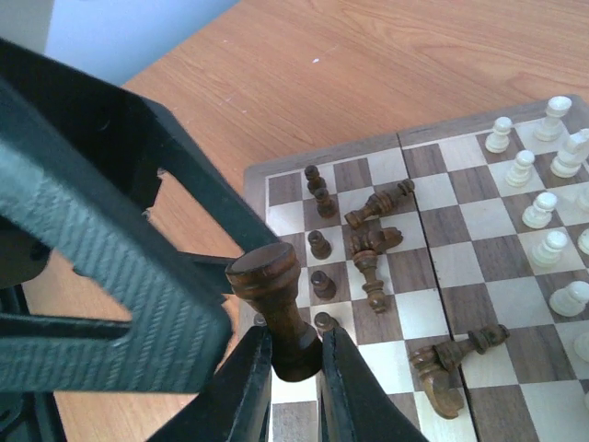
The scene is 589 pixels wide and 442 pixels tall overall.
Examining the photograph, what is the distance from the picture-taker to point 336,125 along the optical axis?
1.221ft

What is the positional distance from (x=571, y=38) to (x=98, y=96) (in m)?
0.427

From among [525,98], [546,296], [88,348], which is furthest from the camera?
[525,98]

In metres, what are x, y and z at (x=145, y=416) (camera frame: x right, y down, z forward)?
(-0.114, 0.152, 0.275)

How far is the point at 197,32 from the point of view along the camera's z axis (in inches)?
21.61

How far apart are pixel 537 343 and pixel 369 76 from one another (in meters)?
0.302

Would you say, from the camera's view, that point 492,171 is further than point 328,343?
Yes

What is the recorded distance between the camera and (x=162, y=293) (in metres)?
0.056

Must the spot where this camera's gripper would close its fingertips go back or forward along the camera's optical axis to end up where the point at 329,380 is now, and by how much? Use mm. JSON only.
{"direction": "back", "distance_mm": 29}

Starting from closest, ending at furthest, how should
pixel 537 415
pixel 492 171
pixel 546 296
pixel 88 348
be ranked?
pixel 88 348 → pixel 537 415 → pixel 546 296 → pixel 492 171

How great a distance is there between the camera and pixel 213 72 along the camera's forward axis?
18.97 inches

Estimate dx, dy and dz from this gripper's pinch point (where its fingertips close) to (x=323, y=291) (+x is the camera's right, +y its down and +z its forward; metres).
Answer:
(0.019, 0.017, 0.153)

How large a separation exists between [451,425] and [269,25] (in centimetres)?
50.9

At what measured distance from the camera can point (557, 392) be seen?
19.5cm

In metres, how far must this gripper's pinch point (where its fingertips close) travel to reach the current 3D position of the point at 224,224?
0.043

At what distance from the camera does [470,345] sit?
0.686 ft

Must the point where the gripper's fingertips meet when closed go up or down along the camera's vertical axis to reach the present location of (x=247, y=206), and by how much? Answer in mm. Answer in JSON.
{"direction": "up", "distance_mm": 37}

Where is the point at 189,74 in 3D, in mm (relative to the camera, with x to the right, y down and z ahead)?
(-146, -201, 497)

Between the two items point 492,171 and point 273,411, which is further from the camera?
point 492,171

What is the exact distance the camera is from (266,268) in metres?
0.078

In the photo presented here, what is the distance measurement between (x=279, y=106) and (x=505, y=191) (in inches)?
9.94

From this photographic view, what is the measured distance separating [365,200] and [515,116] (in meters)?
0.141

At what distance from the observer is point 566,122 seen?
0.904ft

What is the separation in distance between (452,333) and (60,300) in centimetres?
35.8

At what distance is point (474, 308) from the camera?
22.8 cm

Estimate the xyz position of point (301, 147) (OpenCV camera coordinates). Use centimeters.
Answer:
(0.8, -7.3, 37.1)

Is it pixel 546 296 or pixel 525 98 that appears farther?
pixel 525 98
